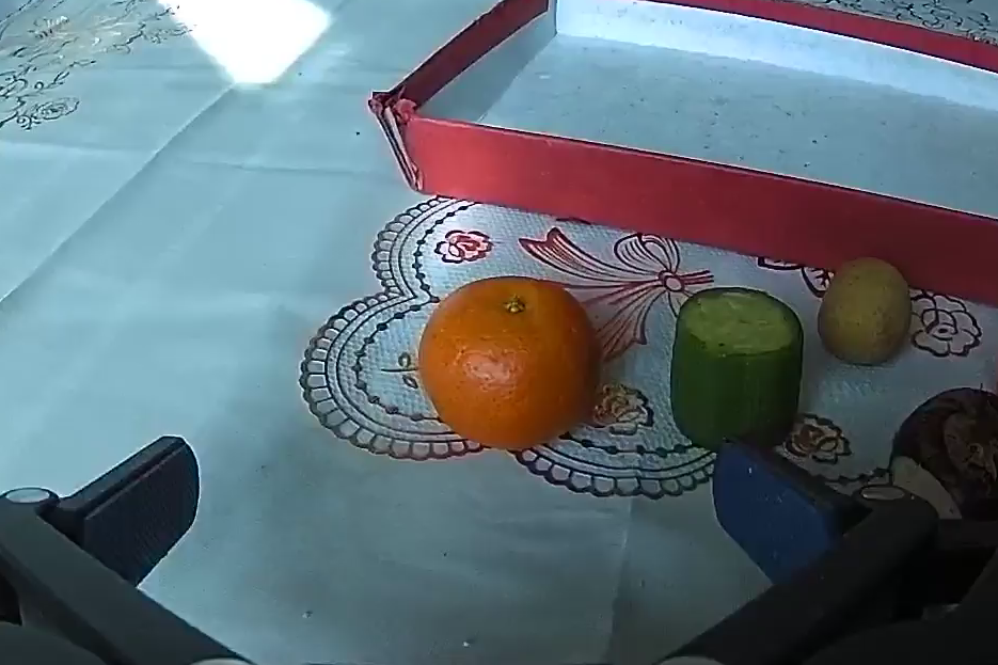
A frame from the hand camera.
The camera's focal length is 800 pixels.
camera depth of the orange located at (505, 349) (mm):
173
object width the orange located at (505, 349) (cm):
4.1
